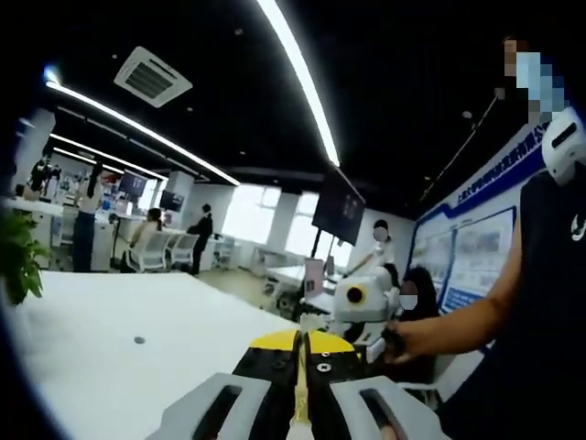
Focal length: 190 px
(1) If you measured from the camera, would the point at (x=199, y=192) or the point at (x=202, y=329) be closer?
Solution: the point at (x=202, y=329)
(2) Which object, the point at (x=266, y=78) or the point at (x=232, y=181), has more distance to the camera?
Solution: the point at (x=232, y=181)
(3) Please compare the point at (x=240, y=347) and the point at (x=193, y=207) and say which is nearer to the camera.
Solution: the point at (x=240, y=347)
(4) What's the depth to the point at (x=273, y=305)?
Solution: 8.1 feet
